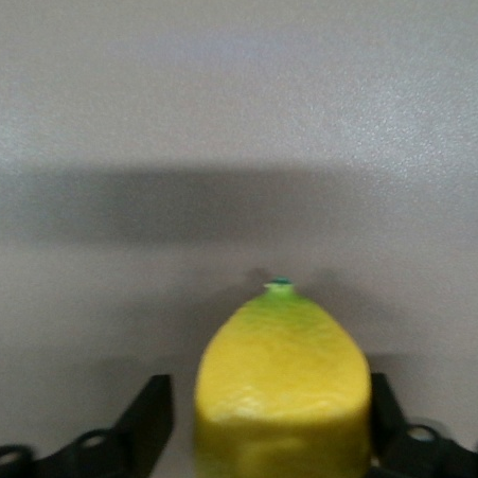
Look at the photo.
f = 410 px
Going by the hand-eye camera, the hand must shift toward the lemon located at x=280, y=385 up.
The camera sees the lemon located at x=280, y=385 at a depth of 108 mm.
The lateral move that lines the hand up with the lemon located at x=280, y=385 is 6 mm right.
